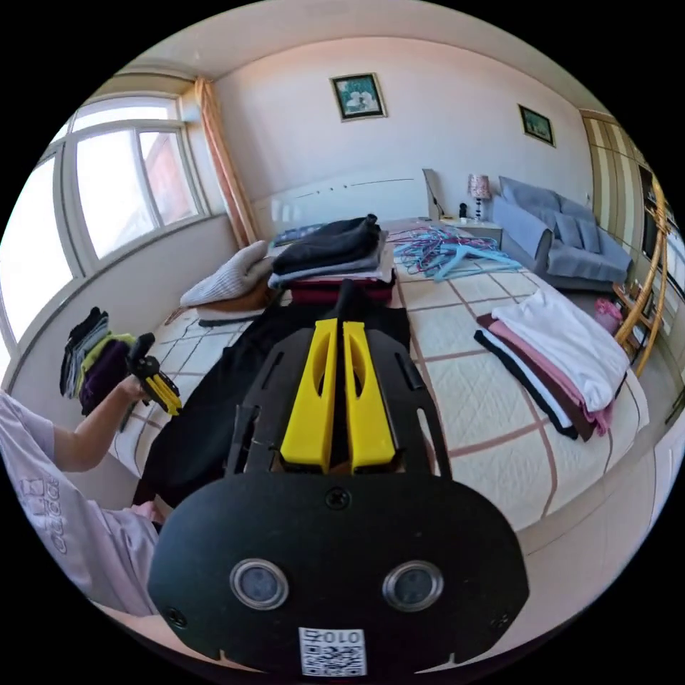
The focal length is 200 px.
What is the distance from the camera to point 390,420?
6.8cm

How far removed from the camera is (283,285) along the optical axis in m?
0.572

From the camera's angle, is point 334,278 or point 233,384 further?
point 334,278

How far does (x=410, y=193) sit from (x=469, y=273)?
158.0cm

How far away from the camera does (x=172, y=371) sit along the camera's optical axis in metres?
0.548

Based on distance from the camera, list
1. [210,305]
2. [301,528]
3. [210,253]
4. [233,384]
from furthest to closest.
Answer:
[210,253], [210,305], [233,384], [301,528]

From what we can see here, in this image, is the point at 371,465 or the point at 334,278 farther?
the point at 334,278

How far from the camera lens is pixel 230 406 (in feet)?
1.226

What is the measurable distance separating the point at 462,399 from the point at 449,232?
877mm

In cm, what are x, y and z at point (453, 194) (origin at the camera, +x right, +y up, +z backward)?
(118.0, 158.8, -159.9)

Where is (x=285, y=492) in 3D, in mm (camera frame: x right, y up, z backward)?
(-15, -41, -44)

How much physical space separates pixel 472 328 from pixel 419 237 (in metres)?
0.616

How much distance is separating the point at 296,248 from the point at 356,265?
0.589 ft

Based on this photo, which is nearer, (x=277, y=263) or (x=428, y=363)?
(x=428, y=363)

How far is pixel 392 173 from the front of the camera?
5.049ft

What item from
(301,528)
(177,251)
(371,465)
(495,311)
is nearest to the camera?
(301,528)

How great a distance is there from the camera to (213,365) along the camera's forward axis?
49.7 cm

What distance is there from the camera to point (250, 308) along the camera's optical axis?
0.637 metres

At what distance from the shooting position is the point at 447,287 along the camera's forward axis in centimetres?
60.1

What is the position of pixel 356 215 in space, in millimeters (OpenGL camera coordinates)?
(142, 1318, -1833)

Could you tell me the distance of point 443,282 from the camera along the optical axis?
63.1 centimetres

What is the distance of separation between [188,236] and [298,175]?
125.8cm

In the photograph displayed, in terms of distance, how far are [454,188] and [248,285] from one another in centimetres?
228.6
